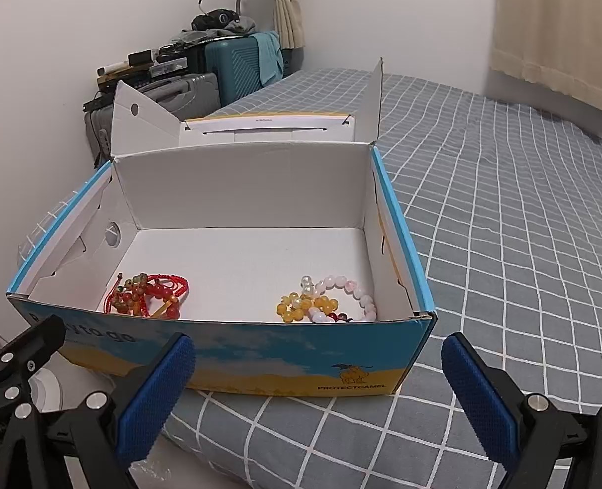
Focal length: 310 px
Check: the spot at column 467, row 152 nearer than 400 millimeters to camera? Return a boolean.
False
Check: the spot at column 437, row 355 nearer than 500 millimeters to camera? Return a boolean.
True
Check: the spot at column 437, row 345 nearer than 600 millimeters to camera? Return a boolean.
True
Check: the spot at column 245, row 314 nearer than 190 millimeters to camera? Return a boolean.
False
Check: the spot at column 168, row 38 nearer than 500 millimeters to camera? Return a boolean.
False
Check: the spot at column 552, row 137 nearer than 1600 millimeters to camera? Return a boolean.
True
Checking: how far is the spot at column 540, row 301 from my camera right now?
280 millimeters
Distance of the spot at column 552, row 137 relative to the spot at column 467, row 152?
487 millimeters
